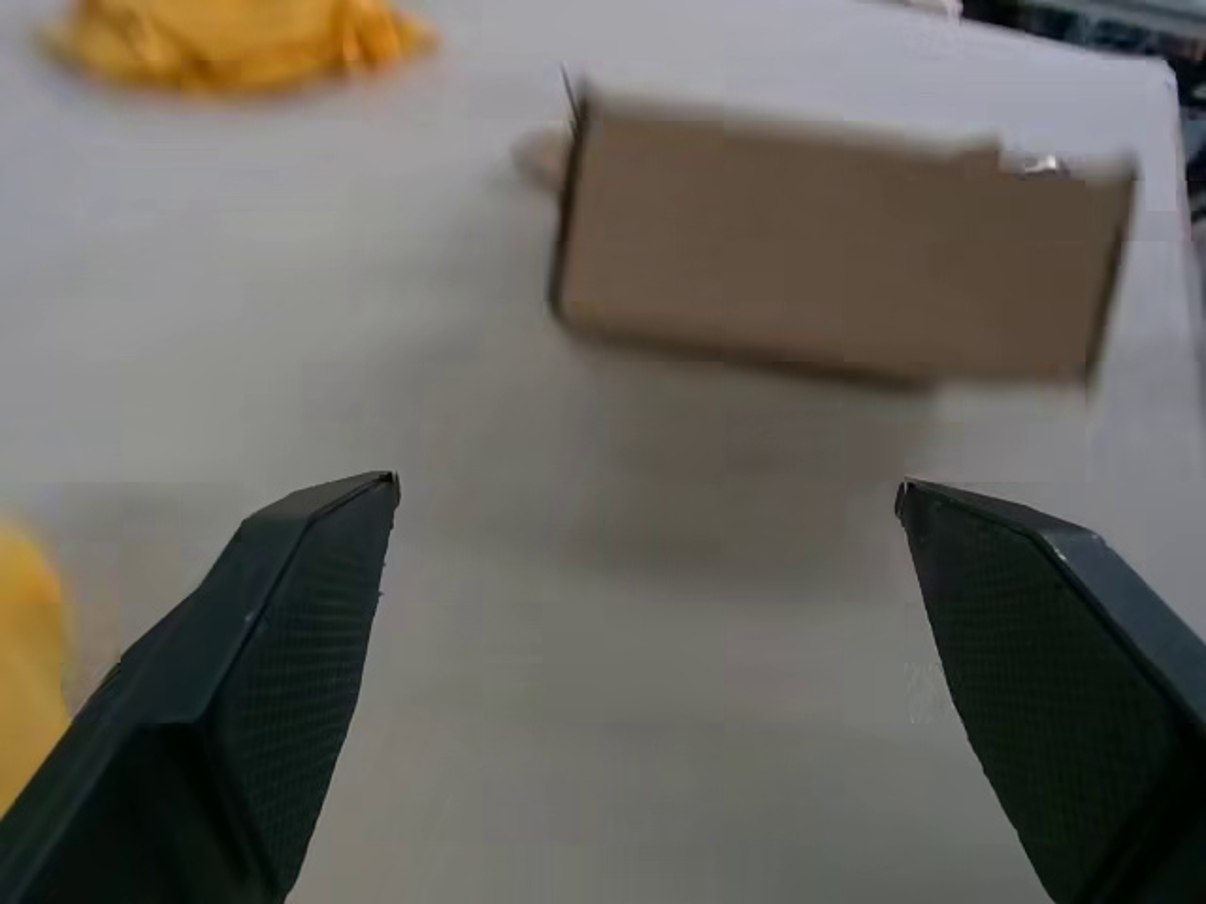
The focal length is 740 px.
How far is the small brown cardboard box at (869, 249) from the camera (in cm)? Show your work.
Actual size ≈ 13.9 cm
Edge pixels: (562, 209), (1111, 281)
Size in pixels = sqrt((1111 - 562)^2 + (281 - 209)^2) = 554 px
Distance from the camera = focal length * actual size / size in pixels = 740 * 13.9 / 554 = 18.6 cm
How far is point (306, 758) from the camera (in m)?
0.071
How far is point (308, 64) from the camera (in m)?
0.414
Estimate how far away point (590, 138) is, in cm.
18.4
